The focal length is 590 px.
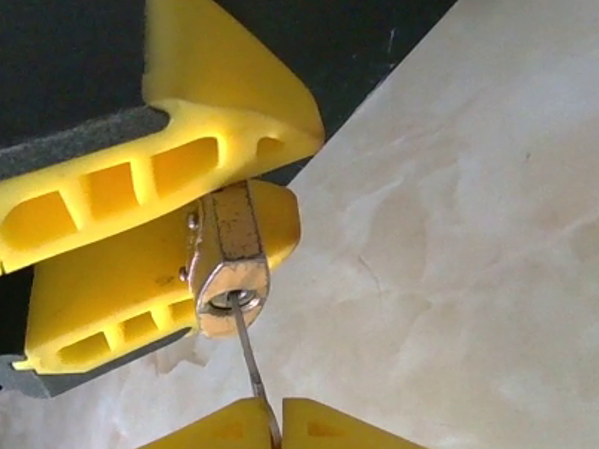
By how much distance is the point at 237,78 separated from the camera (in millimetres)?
90

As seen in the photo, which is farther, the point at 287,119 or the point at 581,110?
the point at 581,110

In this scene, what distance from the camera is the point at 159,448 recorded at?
7.4 cm

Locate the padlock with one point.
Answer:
(226, 256)

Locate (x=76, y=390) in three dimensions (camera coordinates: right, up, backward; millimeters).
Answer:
(-110, -82, -285)

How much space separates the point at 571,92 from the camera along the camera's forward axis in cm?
11.9

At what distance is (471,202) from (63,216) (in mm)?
86

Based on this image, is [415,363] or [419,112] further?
[419,112]

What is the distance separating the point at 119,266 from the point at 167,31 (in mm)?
49

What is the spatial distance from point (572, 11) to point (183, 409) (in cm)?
16.4

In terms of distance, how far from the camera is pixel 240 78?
0.298ft

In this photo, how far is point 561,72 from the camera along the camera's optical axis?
0.404 feet

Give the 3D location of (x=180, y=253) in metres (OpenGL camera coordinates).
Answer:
(-0.024, -0.006, -0.116)

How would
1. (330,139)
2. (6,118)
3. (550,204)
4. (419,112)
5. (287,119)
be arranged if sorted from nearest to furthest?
(6,118)
(287,119)
(550,204)
(419,112)
(330,139)

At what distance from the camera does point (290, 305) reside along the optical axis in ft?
0.56

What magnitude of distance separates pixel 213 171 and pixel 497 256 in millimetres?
63

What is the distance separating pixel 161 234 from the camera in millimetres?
117

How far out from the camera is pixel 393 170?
15.5 cm

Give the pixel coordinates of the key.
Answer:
[253, 367]
